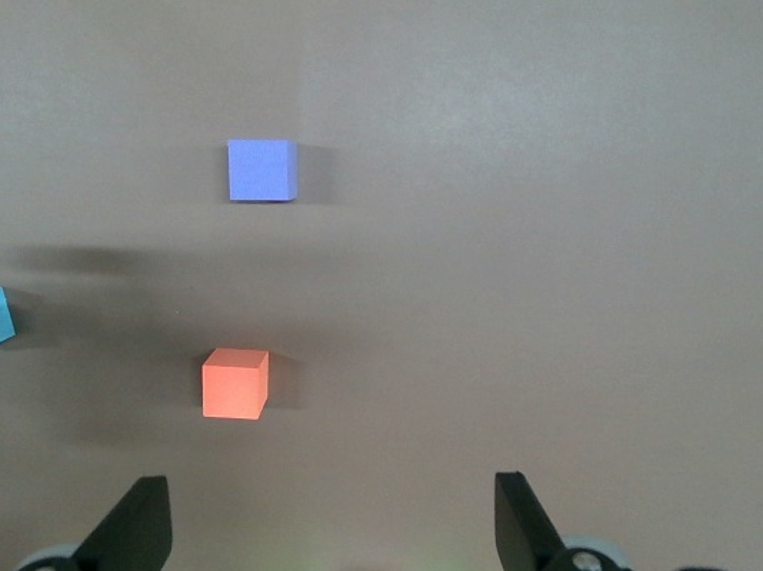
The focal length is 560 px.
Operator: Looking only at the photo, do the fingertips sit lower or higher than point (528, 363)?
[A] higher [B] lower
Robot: [B] lower
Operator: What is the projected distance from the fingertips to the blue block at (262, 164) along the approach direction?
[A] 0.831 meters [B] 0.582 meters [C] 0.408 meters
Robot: [C] 0.408 meters
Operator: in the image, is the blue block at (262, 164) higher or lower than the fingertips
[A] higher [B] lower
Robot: [A] higher
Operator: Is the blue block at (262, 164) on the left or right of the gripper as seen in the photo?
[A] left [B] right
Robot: [A] left
